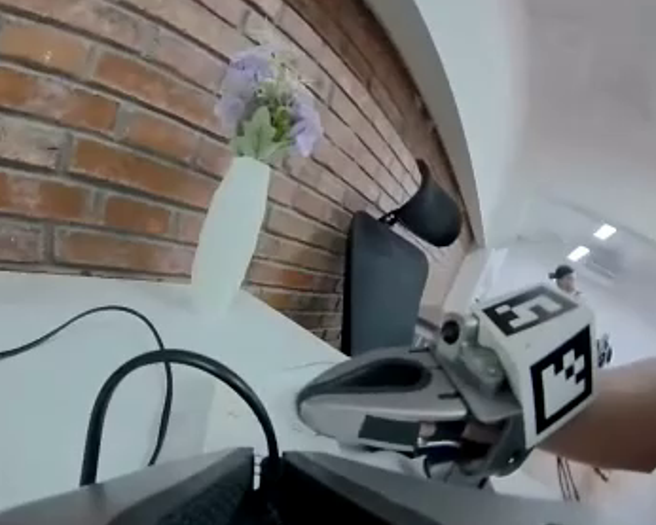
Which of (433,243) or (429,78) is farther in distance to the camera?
(433,243)

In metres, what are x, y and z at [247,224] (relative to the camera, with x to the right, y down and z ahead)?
(-0.099, -0.049, 0.352)

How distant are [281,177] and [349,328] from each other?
1.217 ft

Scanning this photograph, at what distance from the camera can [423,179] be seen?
2.361 feet

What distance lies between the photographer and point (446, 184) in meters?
1.401

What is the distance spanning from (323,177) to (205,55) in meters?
0.362

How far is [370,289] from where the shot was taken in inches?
28.65

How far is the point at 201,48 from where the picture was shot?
1.163 ft

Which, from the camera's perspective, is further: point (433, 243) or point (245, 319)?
point (433, 243)

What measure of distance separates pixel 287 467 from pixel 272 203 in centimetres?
52.6

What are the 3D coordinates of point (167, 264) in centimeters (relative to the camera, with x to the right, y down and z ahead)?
(-25.6, -0.3, 41.7)

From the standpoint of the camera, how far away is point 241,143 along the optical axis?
0.329 metres

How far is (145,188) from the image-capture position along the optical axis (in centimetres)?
35.3

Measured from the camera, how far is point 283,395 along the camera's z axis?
7.54 inches

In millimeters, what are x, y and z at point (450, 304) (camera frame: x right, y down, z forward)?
(1130, 358, 2609)

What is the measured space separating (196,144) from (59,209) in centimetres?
21.6

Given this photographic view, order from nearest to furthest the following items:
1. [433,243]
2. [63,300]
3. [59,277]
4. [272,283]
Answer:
[63,300] < [59,277] < [272,283] < [433,243]

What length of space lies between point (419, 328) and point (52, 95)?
137.9 cm

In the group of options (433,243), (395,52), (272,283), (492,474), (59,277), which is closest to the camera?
(492,474)

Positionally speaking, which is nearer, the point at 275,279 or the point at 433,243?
the point at 275,279

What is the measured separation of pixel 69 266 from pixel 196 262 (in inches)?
7.16

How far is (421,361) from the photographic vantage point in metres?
0.204

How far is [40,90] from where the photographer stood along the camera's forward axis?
0.209m
